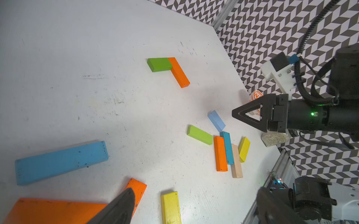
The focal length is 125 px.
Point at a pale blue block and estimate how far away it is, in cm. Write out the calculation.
Pixel: (216, 120)
Edges: (210, 112), (222, 130)
Size in pixels = √((222 − 210)² + (130 − 112)²) = 22 px
True size ≈ 6.5 cm
Distance from the camera = focal length × true size ÷ size in pixels = 125 × 6.5 ÷ 22 = 36.9 cm
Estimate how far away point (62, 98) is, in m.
0.20
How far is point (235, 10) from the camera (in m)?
0.65
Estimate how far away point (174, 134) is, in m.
0.30
